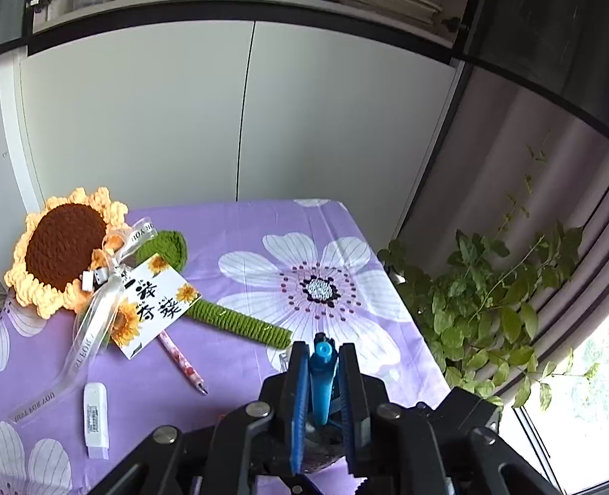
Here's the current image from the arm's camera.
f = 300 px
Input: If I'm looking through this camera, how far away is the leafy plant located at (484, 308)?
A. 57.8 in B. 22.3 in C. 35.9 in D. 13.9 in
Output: B. 22.3 in
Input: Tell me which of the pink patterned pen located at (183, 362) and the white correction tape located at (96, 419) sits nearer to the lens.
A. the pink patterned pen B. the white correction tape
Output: B. the white correction tape
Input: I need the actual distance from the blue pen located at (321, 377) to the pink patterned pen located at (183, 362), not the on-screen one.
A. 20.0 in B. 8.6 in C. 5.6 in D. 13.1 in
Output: B. 8.6 in
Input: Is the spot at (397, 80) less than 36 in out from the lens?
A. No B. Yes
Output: B. Yes
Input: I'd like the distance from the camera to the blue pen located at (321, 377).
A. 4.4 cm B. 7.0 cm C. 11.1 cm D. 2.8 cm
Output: C. 11.1 cm
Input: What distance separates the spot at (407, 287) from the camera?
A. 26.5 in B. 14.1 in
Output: A. 26.5 in
